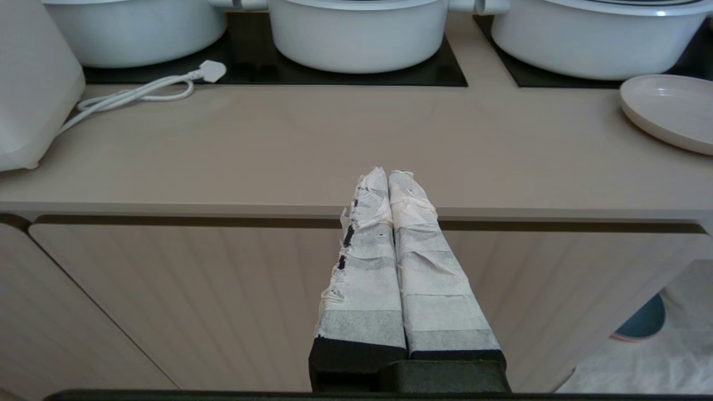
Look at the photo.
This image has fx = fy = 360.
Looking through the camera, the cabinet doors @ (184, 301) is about 51 cm away.
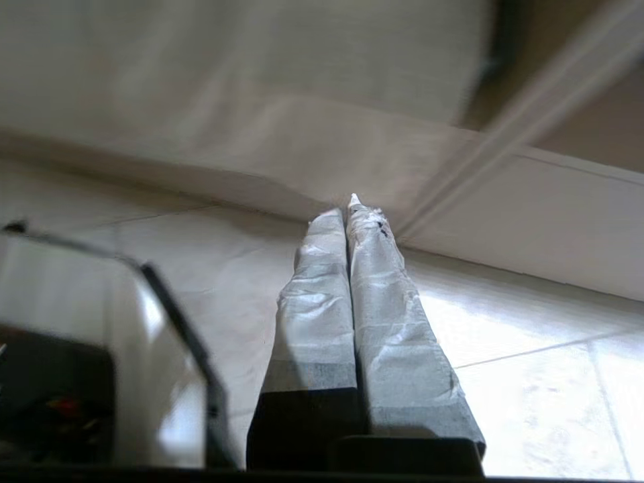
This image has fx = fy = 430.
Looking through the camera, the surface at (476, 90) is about 26 cm away.
